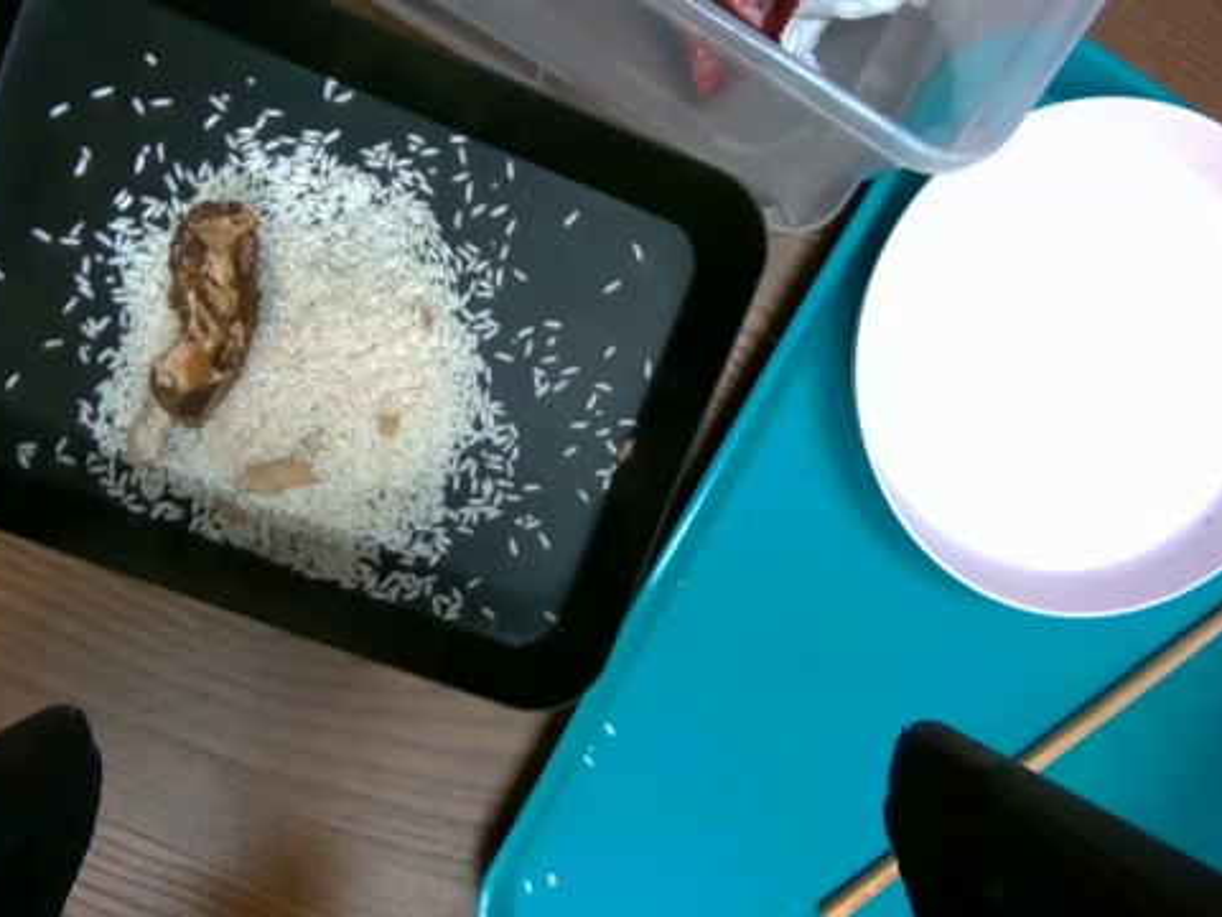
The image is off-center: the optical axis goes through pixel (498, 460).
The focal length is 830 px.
- x, y, z in m of the brown scrap relative to the camera (x forward, y left, z up)?
= (0.263, 0.092, 0.050)
